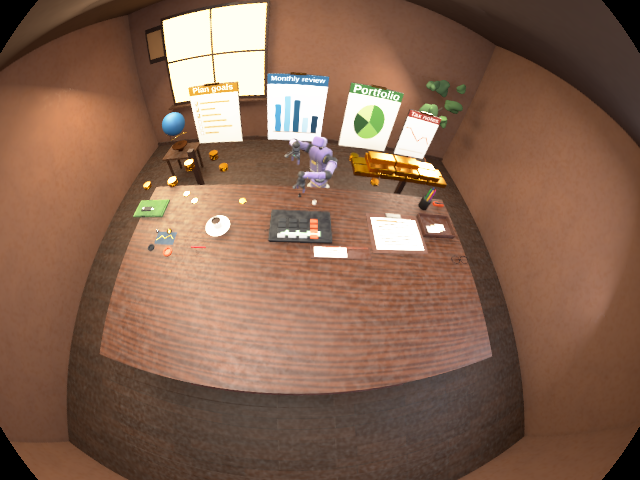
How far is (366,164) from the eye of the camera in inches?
94.54

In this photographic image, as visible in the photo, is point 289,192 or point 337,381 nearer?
point 337,381

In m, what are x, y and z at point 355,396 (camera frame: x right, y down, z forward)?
(0.353, 1.556, 1.823)

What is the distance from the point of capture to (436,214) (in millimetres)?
2198

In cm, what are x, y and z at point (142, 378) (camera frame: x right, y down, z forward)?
(-192.4, 150.2, 153.7)

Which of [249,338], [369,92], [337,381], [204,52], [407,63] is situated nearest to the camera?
[337,381]

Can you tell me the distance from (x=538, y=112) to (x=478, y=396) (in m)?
3.959

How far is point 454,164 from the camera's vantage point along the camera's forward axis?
3.976m

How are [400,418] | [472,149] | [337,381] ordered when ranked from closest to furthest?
[337,381]
[400,418]
[472,149]

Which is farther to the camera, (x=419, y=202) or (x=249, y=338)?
(x=419, y=202)

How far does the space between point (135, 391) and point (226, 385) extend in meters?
1.616

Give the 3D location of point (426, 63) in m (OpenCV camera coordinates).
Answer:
(1.809, -2.998, 2.647)

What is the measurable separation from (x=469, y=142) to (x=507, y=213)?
5.520ft

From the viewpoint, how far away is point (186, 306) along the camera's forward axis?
1.373 m

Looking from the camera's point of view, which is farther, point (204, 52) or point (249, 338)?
point (204, 52)

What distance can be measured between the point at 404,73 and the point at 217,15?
3.171m

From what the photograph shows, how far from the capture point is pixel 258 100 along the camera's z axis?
3155 mm

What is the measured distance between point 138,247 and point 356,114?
8.919 feet

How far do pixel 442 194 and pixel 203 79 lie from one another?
4769 mm

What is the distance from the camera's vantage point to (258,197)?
201.9 centimetres

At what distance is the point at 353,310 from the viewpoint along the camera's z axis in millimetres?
1529

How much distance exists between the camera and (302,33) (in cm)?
233.9

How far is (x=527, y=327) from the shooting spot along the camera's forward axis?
204.4 cm
